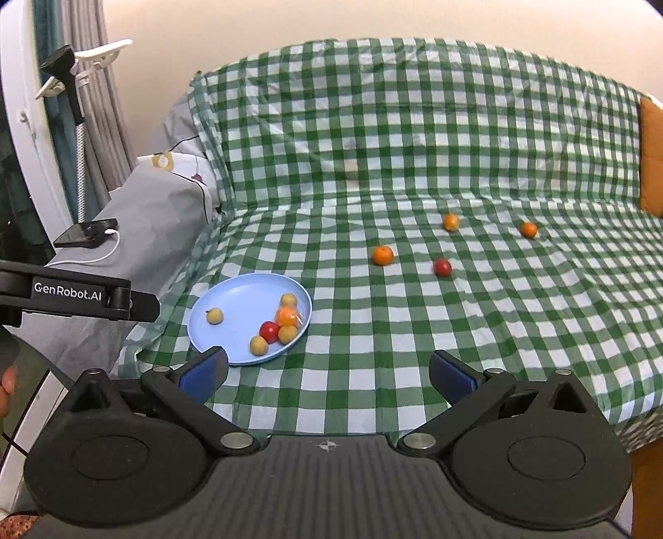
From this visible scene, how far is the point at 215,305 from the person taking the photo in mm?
506

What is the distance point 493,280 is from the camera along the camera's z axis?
0.50 m

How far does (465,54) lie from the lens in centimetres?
60.3

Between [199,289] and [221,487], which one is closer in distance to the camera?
[221,487]

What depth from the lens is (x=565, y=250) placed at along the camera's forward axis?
54.1 cm

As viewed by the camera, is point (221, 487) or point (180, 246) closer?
point (221, 487)

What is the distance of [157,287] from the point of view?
53.8cm

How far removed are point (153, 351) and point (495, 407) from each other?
49.1 cm

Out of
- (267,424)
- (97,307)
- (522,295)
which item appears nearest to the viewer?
(97,307)

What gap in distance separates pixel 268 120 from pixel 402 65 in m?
0.38

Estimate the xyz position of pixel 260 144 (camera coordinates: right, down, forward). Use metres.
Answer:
(-0.179, -0.350, 0.753)

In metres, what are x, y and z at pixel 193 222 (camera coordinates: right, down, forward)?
(-0.314, -0.130, 0.669)

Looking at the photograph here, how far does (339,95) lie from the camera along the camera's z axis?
69.1 cm

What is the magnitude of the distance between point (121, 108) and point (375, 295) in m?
1.19

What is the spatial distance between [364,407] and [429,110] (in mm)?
709

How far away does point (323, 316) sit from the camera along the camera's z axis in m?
0.48

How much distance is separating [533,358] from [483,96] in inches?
26.33

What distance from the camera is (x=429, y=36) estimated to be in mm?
671

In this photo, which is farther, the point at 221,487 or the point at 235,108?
the point at 235,108

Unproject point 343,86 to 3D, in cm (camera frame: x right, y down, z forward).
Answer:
(3.8, -48.3, 67.8)

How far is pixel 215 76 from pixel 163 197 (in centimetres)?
40.3

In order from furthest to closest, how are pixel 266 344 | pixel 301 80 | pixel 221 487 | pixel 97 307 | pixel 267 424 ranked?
pixel 301 80, pixel 266 344, pixel 267 424, pixel 97 307, pixel 221 487

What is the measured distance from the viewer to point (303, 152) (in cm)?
76.3
